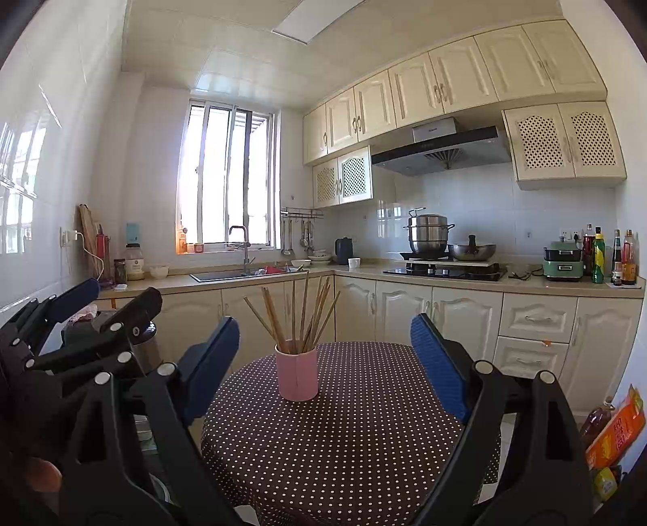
Give a pixel on any cup, and its distance along the optical axis in m.
Answer: (297, 374), 0.43 metres
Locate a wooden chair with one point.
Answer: can't see any wooden chair
